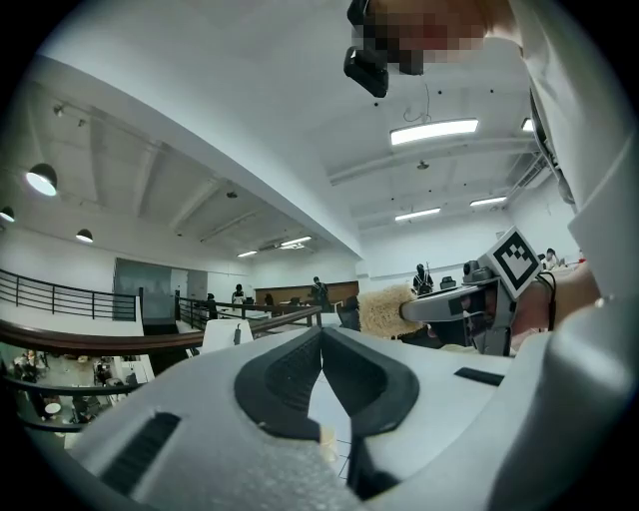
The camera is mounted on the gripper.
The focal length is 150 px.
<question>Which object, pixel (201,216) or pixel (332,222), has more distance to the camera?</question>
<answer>Checking pixel (201,216) against pixel (332,222), the farther from the camera turns out to be pixel (201,216).</answer>
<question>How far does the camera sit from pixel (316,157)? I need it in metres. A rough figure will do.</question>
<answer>From the lens, pixel (316,157) is about 2.4 m away.</answer>
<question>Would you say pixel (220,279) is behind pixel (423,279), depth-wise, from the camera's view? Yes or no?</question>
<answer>yes</answer>
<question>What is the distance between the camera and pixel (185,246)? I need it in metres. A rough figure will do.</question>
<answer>The camera is separated from pixel (185,246) by 4.2 m.</answer>
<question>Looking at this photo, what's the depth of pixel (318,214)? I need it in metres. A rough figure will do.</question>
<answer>Seen from the camera, pixel (318,214) lies at a depth of 2.2 m.</answer>
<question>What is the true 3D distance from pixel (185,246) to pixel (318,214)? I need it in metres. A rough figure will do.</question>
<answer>Pixel (185,246) and pixel (318,214) are 5.0 m apart.</answer>
